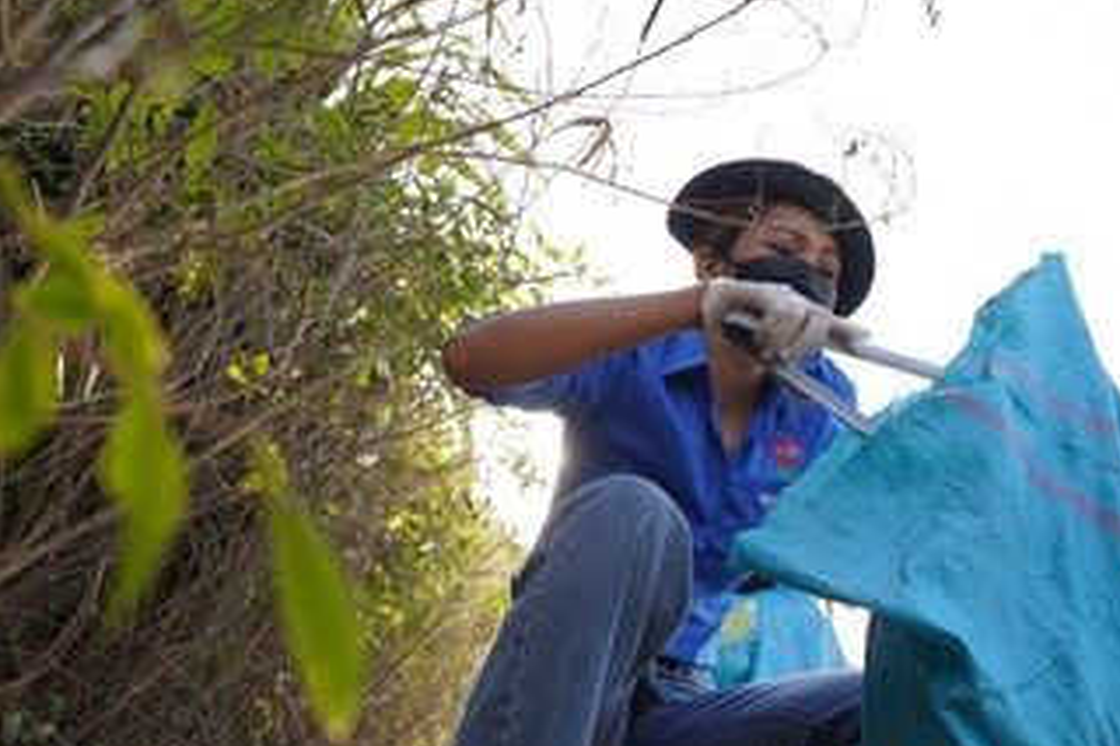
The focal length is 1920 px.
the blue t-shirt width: 0.44 m
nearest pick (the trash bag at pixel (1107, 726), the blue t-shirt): the trash bag
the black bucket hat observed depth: 2.62 m
